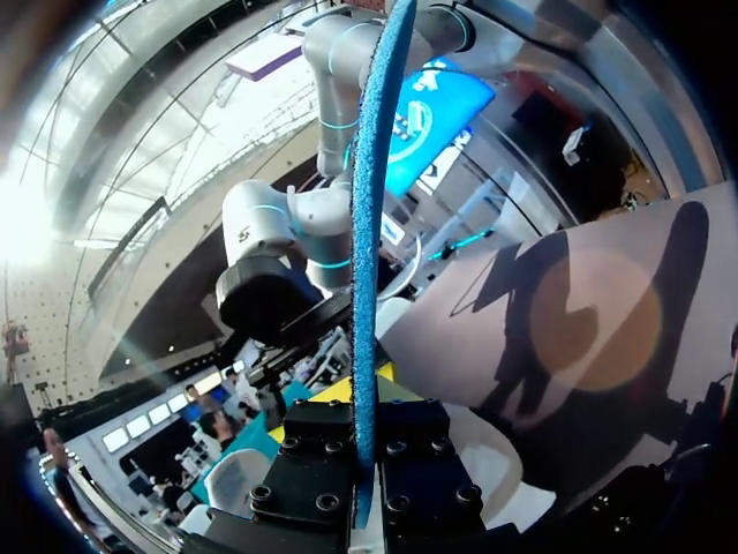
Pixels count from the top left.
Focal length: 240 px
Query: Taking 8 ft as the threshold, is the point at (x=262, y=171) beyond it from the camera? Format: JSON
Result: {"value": true}
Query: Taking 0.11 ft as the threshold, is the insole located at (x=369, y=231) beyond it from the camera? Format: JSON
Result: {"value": true}
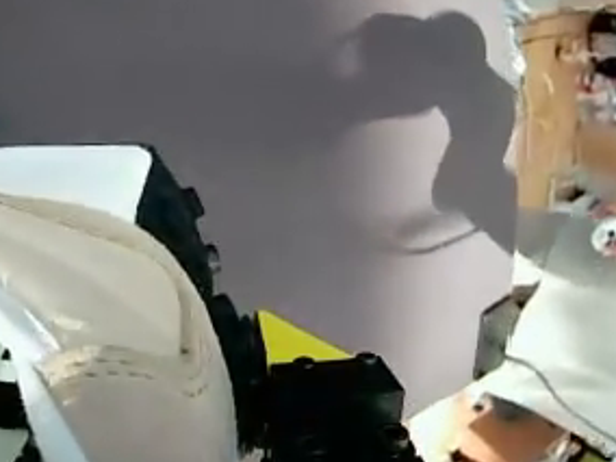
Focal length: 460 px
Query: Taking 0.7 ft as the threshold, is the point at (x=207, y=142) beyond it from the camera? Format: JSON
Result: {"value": true}
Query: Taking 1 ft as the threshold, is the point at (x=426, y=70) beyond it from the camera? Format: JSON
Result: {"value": true}
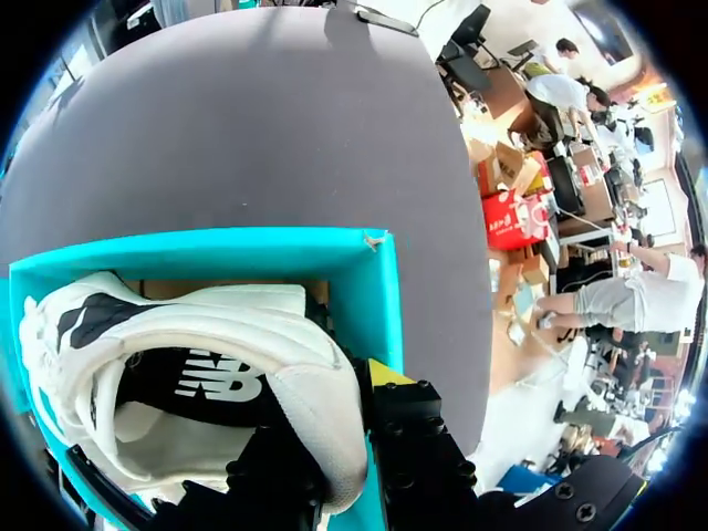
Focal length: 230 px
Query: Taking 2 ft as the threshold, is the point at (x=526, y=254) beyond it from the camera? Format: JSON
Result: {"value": true}
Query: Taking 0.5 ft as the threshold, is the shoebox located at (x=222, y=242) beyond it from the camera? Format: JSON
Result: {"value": false}
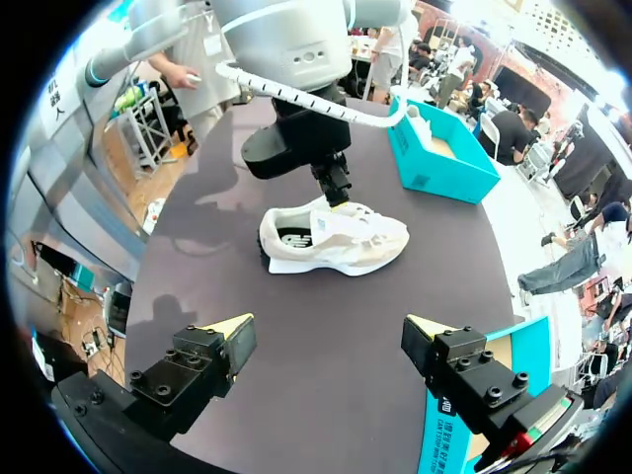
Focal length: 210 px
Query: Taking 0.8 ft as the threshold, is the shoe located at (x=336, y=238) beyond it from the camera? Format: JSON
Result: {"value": true}
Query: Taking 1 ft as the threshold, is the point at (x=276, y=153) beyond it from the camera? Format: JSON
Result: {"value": false}
